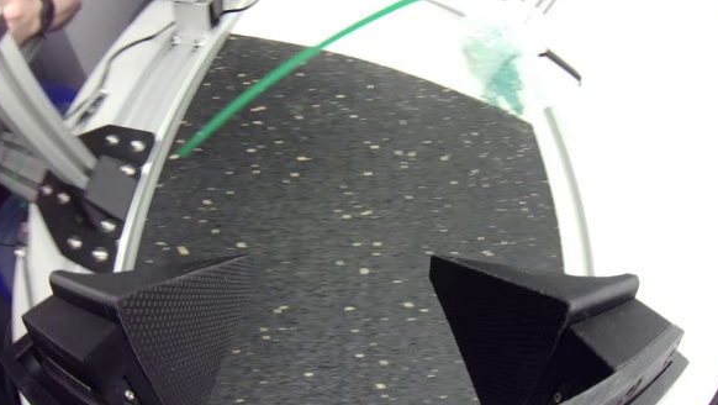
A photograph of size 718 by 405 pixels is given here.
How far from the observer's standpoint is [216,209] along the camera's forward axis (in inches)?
10.11

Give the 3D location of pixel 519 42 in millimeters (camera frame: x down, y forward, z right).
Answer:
(-233, 317, 243)

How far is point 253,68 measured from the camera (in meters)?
0.33

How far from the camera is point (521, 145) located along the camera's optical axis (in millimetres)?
441

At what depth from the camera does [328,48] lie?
39.9 cm

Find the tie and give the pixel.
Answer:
(310, 52)

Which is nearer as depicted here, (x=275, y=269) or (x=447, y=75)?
(x=275, y=269)

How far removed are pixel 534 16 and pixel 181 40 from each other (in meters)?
0.72

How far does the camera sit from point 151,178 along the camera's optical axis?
23.7 cm

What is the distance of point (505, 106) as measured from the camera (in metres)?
0.47

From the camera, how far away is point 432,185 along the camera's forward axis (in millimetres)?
343

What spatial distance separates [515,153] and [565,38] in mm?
440

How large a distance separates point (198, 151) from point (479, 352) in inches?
12.21

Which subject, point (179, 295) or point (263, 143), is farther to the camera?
point (263, 143)

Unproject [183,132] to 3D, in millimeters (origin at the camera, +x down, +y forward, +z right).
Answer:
(-79, 273, -204)

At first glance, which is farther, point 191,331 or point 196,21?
point 196,21

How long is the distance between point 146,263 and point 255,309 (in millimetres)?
121

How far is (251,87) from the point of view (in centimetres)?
32.1
